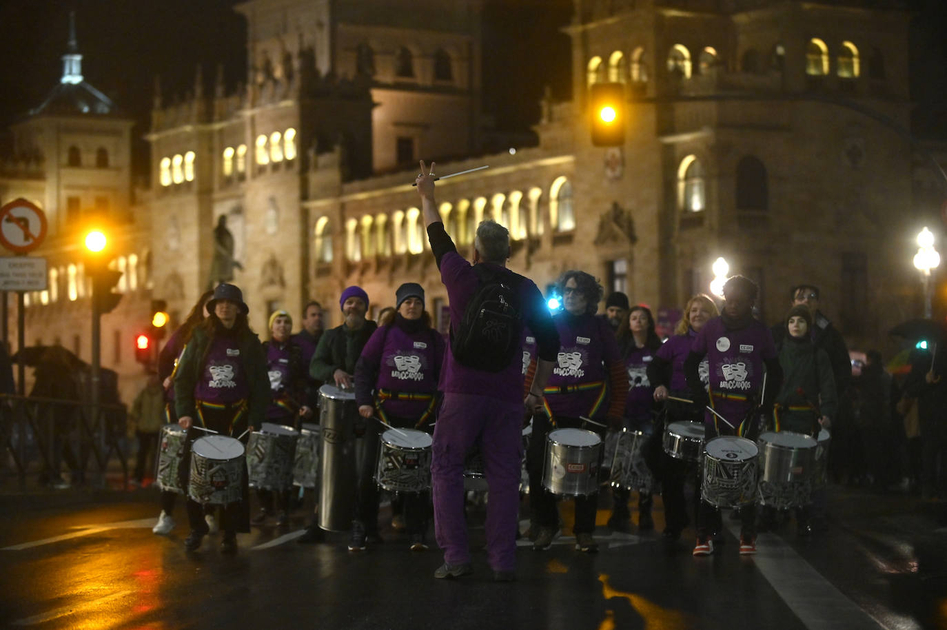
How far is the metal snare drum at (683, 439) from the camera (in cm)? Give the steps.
Edge pixels: (662, 441), (704, 441)
Actual size ≈ 31.3 cm
Apparent size = 704 - 662 = 42 px
Focal length ≈ 1840 px
Depth = focal length * actual size / apparent size = 1840 * 31.3 / 42 = 1371.2 cm
